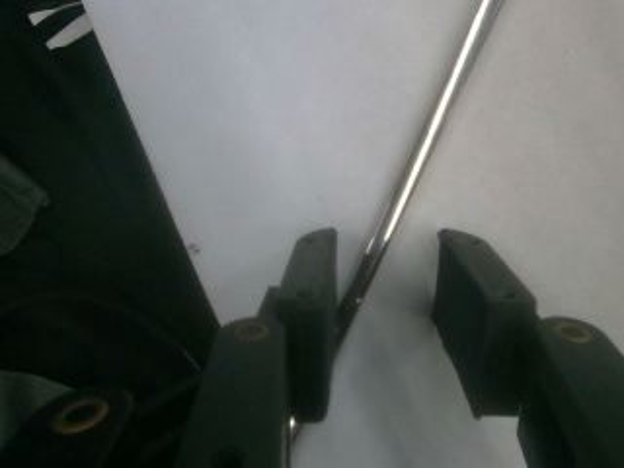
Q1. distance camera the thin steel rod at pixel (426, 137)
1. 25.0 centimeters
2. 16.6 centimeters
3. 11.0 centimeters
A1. 3

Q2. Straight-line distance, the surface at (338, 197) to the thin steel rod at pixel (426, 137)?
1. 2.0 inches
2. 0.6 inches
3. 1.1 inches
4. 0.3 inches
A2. 3

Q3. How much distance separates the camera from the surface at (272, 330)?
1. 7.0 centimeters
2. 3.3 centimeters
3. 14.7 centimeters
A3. 1

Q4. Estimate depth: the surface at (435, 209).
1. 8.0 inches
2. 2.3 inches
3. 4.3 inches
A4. 3

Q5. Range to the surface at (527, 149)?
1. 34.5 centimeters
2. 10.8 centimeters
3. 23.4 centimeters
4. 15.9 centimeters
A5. 2

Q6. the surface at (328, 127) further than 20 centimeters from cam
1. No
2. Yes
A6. 1

